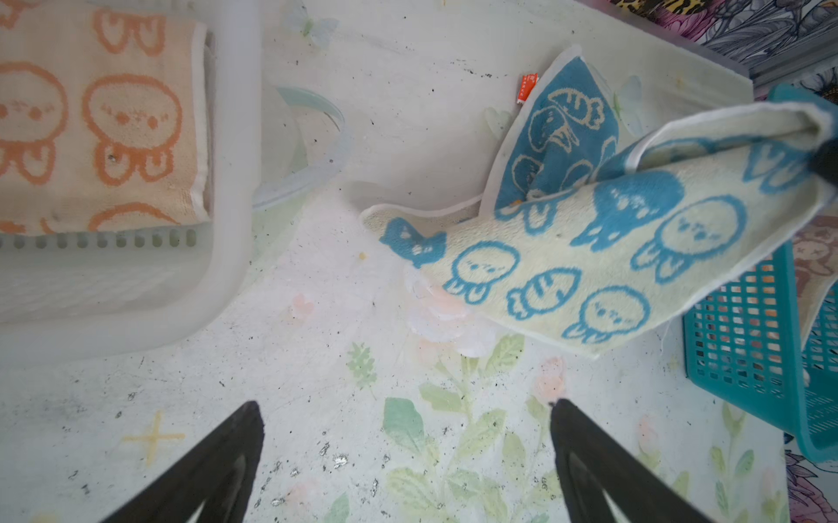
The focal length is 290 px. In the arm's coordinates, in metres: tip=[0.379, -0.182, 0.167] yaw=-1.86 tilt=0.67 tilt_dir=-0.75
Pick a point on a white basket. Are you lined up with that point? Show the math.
White basket: at (103, 293)
Where the gripper would land if lowered straight down: (342, 344)
Error right in the picture ≈ -0.151 m
Error up in the picture ≈ 0.038 m
Picture right, in the arm's axes = (cos(yaw), sin(yaw)) = (cos(-1.86), sin(-1.86)) = (-0.285, -0.958)
Picture up, in the arm's axes = (-sin(yaw), cos(yaw)) = (0.958, -0.285)
Move = error right · picture right + error up · picture up = -0.151 · (-0.285, -0.958) + 0.038 · (0.958, -0.285) = (0.079, 0.134) m
New position = tip + move = (0.379, -0.182) + (0.079, 0.134) = (0.458, -0.048) m
Length of the move = √(0.079² + 0.134²) = 0.156 m
Lined up (within 0.02 m)? 0.156 ≥ 0.02, so no
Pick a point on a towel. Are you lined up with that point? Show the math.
Towel: at (106, 149)
Where the gripper would land if lowered straight down: (342, 344)
Error right in the picture ≈ -0.143 m
Error up in the picture ≈ 0.116 m
Picture right, in the arm's axes = (cos(yaw), sin(yaw)) = (cos(-1.86), sin(-1.86)) = (-0.285, -0.958)
Picture up, in the arm's axes = (-sin(yaw), cos(yaw)) = (0.958, -0.285)
Move = error right · picture right + error up · picture up = -0.143 · (-0.285, -0.958) + 0.116 · (0.958, -0.285) = (0.152, 0.104) m
New position = tip + move = (0.379, -0.182) + (0.152, 0.104) = (0.531, -0.078) m
Length of the move = √(0.152² + 0.104²) = 0.184 m
Lined up (within 0.02 m)? 0.184 ≥ 0.02, so no
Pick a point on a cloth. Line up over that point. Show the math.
Cloth: at (583, 264)
Where the gripper would land if lowered straight down: (342, 344)
Error right in the picture ≈ 0.150 m
Error up in the picture ≈ 0.055 m
Picture right, in the arm's axes = (cos(yaw), sin(yaw)) = (cos(-1.86), sin(-1.86)) = (-0.285, -0.958)
Picture up, in the arm's axes = (-sin(yaw), cos(yaw)) = (0.958, -0.285)
Move = error right · picture right + error up · picture up = 0.150 · (-0.285, -0.958) + 0.055 · (0.958, -0.285) = (0.010, -0.159) m
New position = tip + move = (0.379, -0.182) + (0.010, -0.159) = (0.389, -0.341) m
Length of the move = √(0.010² + (-0.159)²) = 0.159 m
Lined up before the move (within 0.02 m)? 0.159 ≥ 0.02, so no
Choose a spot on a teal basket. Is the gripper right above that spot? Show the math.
Teal basket: at (746, 360)
Where the gripper would land if lowered straight down: (342, 344)
Error right in the picture ≈ 0.418 m
Error up in the picture ≈ -0.032 m
Picture right, in the arm's axes = (cos(yaw), sin(yaw)) = (cos(-1.86), sin(-1.86)) = (-0.285, -0.958)
Picture up, in the arm's axes = (-sin(yaw), cos(yaw)) = (0.958, -0.285)
Move = error right · picture right + error up · picture up = 0.418 · (-0.285, -0.958) + (-0.032) · (0.958, -0.285) = (-0.150, -0.391) m
New position = tip + move = (0.379, -0.182) + (-0.150, -0.391) = (0.229, -0.573) m
Length of the move = √((-0.150)² + (-0.391)²) = 0.419 m
Lined up (within 0.02 m)? 0.419 ≥ 0.02, so no
